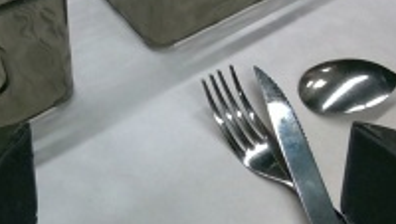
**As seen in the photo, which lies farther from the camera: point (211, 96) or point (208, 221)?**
point (211, 96)

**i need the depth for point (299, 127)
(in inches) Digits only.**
8.9

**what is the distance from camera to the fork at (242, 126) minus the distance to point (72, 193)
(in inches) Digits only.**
1.3

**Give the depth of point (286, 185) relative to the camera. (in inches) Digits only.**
8.3

